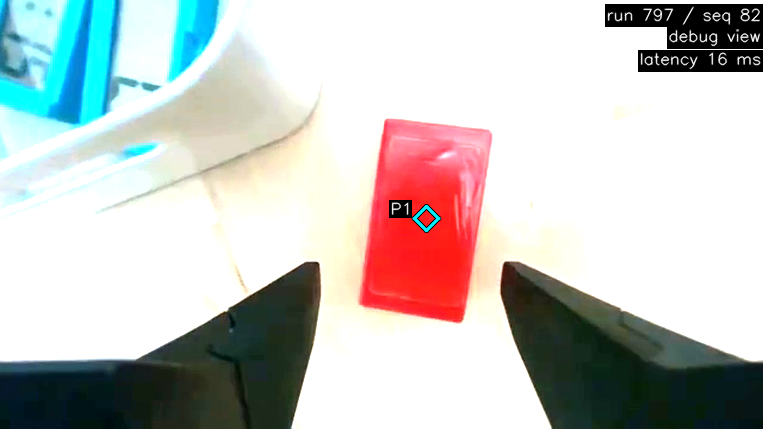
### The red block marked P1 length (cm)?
Estimated 5.8 cm.

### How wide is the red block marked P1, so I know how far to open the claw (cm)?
Looks like 3.2 cm.

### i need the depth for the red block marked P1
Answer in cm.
Roughly 11.5 cm from the viewpoint.

